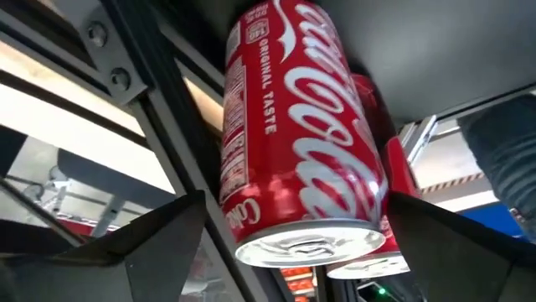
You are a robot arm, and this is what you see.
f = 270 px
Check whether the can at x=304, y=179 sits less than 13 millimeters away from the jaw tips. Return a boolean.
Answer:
False
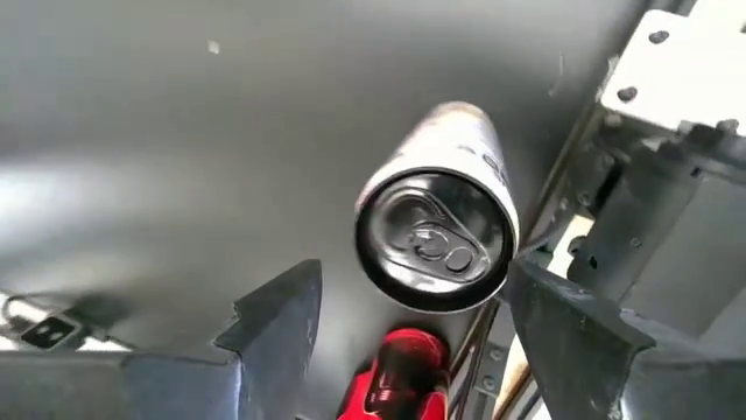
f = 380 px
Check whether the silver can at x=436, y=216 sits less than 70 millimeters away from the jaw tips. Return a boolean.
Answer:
True
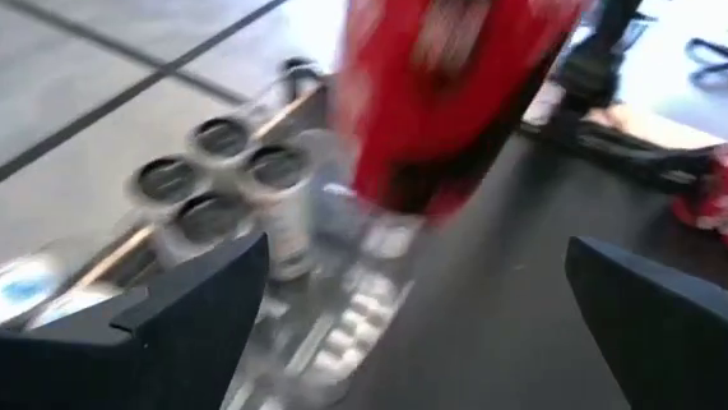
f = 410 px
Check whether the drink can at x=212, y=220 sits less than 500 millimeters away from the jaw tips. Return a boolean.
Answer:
True
